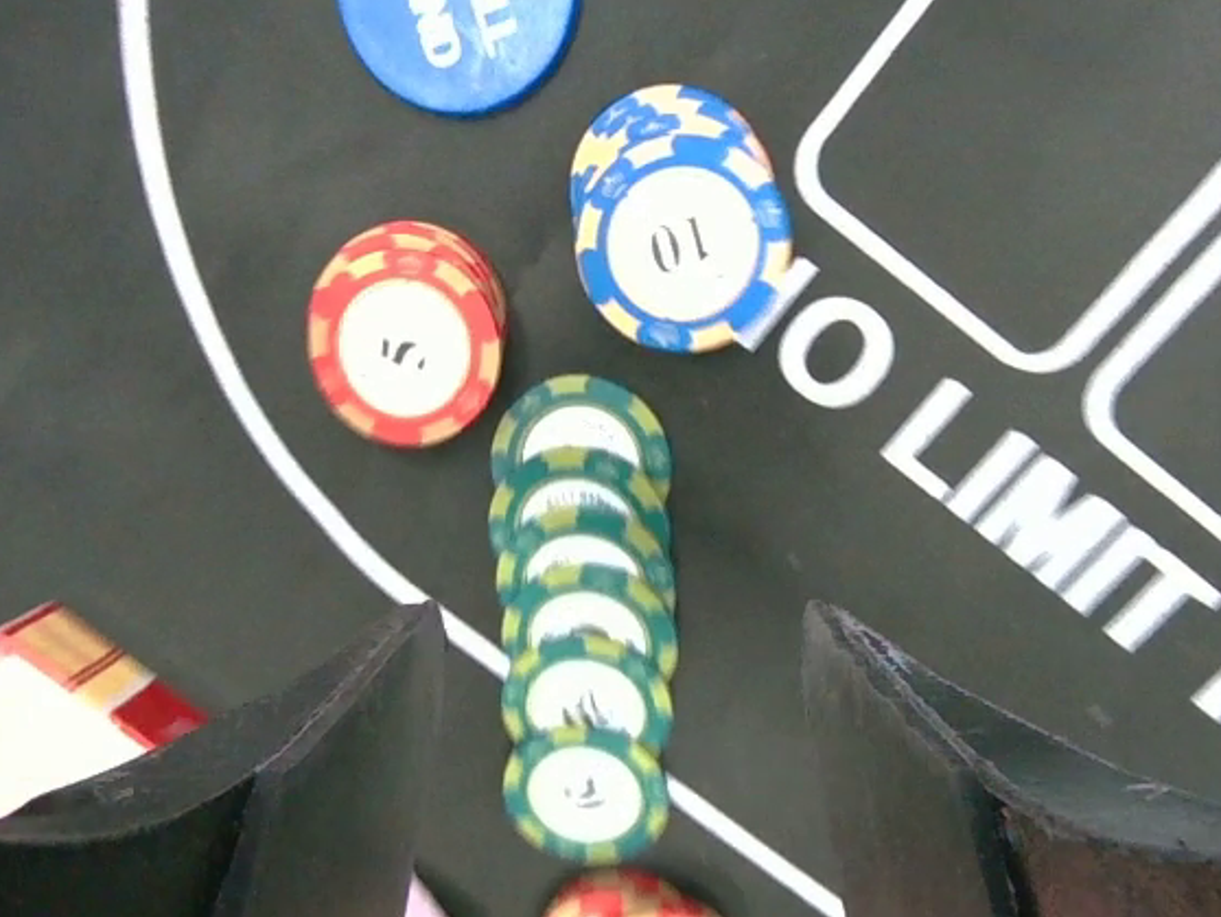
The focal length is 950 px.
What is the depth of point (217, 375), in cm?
21.6
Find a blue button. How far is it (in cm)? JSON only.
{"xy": [458, 36], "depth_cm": 18.8}
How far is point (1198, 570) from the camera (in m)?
0.20
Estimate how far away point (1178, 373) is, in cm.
19.4
